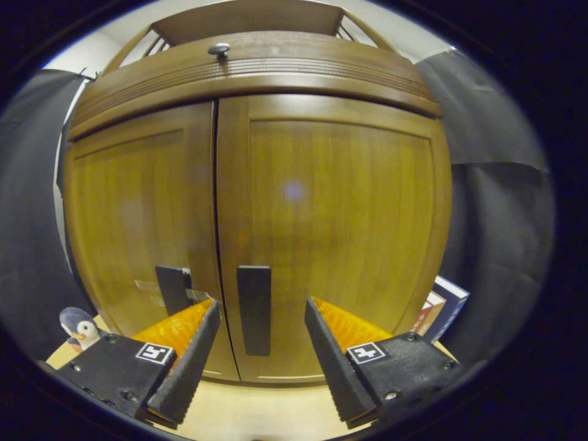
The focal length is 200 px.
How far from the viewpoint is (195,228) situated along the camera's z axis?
7.03 inches

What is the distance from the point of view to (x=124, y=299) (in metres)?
0.188

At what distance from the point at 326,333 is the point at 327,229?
117 millimetres

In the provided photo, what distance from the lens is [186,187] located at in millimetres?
170

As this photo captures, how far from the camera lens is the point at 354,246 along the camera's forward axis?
199 mm

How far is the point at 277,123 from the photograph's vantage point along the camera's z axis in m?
0.168

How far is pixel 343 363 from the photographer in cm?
6.4

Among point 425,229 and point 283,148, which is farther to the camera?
point 425,229

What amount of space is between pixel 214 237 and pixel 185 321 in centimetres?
10.3

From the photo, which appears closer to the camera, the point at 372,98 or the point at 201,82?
the point at 201,82

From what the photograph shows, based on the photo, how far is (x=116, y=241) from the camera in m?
0.170

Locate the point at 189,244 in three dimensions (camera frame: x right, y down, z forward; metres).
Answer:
(-0.107, 0.029, 0.181)

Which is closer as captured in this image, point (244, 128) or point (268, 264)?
point (244, 128)

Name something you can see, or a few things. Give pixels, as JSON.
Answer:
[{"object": "dark vertical handle", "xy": [253, 309]}, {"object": "penguin", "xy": [79, 327]}]

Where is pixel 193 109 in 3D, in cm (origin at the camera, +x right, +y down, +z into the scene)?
(-9.9, -13.6, 15.6)

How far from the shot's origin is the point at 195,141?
0.534 feet

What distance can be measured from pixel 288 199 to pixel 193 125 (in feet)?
0.428

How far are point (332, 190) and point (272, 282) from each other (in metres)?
0.124
